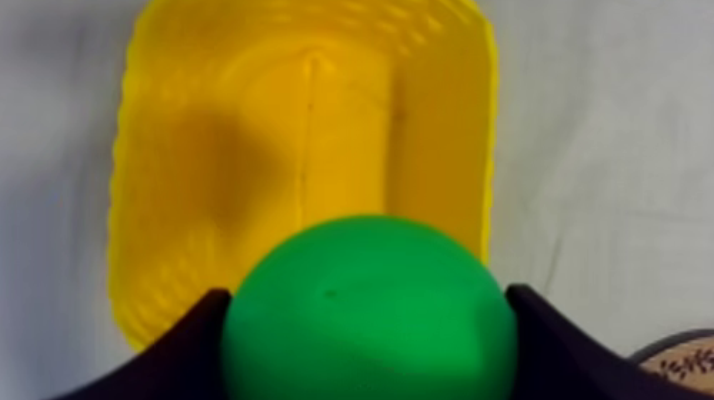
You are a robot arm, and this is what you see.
Depth to the open yellow basket at (309,135), please.
A: 14.5 in
B: 21.7 in
A: 14.5 in
How far off is the spot at pixel (713,337) from whoever took this picture?
A: 67.0 in
B: 31.6 in
C: 14.9 in
C: 14.9 in
Estimate the distance from the camera to the spot at pixel (104,172).
A: 14.5 in
B: 22.1 in
A: 14.5 in
how far away is the open yellow basket at (309,135) from the spot at pixel (104,172)
A: 10.1 in
B: 5.9 in
B: 5.9 in
